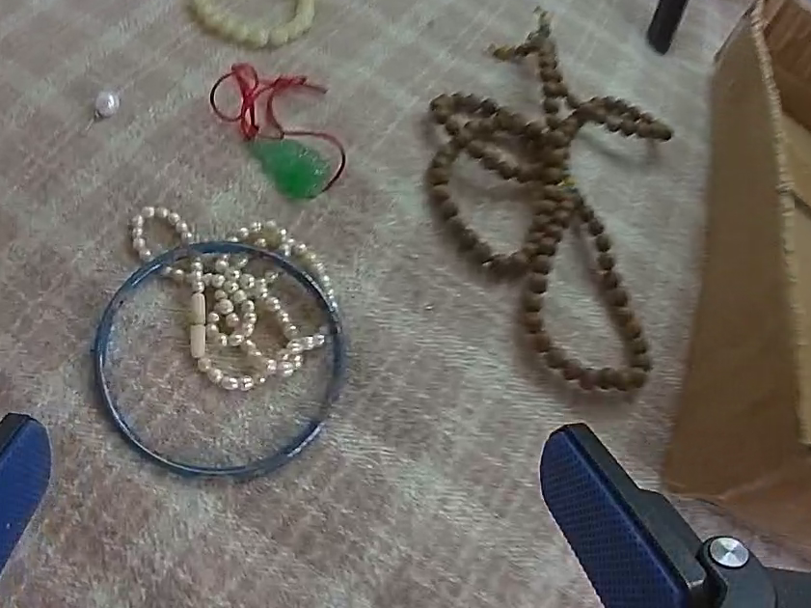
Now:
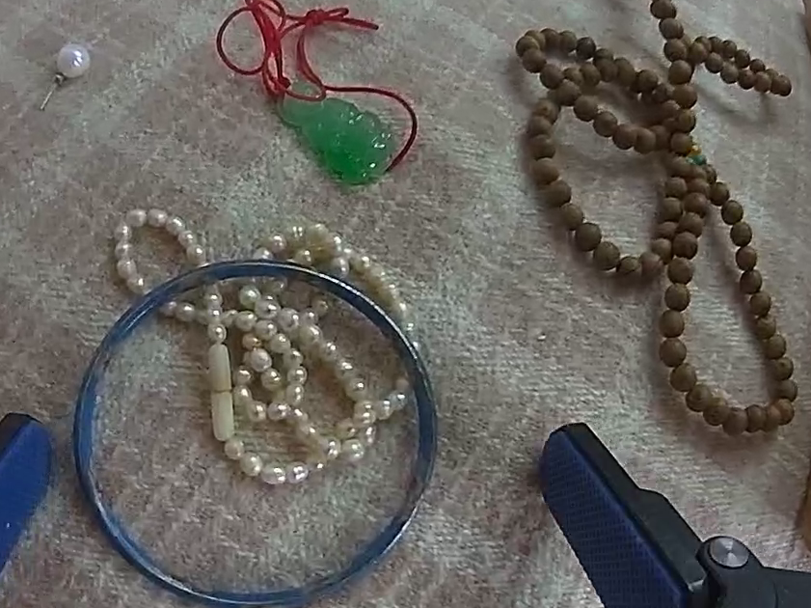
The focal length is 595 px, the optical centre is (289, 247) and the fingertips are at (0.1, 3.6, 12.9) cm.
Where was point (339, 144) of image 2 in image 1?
[291, 170]
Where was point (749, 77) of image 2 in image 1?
[629, 126]
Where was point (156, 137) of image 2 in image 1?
[164, 160]
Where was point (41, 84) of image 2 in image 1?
[83, 118]
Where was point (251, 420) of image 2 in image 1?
[217, 346]
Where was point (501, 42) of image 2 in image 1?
[420, 103]
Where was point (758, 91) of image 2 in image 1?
[642, 137]
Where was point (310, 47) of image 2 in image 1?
[277, 104]
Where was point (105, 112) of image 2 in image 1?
[128, 141]
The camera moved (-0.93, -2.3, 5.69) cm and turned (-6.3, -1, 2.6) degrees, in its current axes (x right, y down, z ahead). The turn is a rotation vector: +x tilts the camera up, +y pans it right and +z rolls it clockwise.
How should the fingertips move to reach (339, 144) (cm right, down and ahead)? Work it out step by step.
Match in image 1: (291, 170)
Lens distortion: small
With the camera's turn undone = (291, 170) rotated by (6.3, 1, -2.6) degrees = (296, 102)
Disparity in x = 296 - 339 = -43 px
Pixels from centre = 296 - 289 = 7 px
Depth = (focal length * move right - pixels from centre * move ahead) / disparity = (595 * (-0.93) - 7 * 5.69) / (-43) = (-553.35 - 39.83) / (-43) = -593.18 / (-43) = 13.8 cm
Right of the camera = (x - centre x) * depth / focal length = (339 - 289) * 13.8 / 595 = 1.2 cm
Down from the camera = (y - centre y) * depth / focal length = (144 - 247) * 13.8 / 595 = -2.4 cm
From the fingertips = (right, down, depth) - fingertips = (1.2, -2.4, 13.8) - (0.1, 3.6, 12.9) = (1.1, -6.0, 0.9) cm
Would closing now pinch that exact spot? no
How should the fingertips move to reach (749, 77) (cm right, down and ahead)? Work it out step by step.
Match in image 1: (629, 126)
Lens distortion: too large to triangulate
Depth ≈ 14.4 cm
Right of the camera ≈ 14.9 cm
Down from the camera ≈ -5.5 cm
From the fingertips = (right, down, depth) - fingertips = (14.9, -5.5, 14.4) - (0.1, 3.6, 12.9) = (14.8, -9.1, 1.5) cm
Would closing now pinch that exact spot? no
